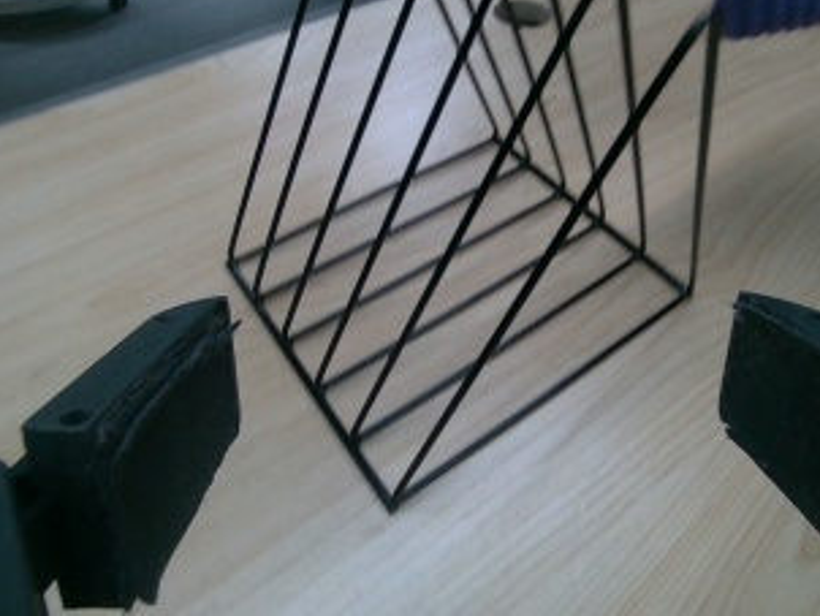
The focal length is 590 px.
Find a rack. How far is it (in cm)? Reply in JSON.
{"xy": [479, 275], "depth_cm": 31.3}
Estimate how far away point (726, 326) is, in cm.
29.6
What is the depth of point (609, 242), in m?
0.33
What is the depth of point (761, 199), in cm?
35.5
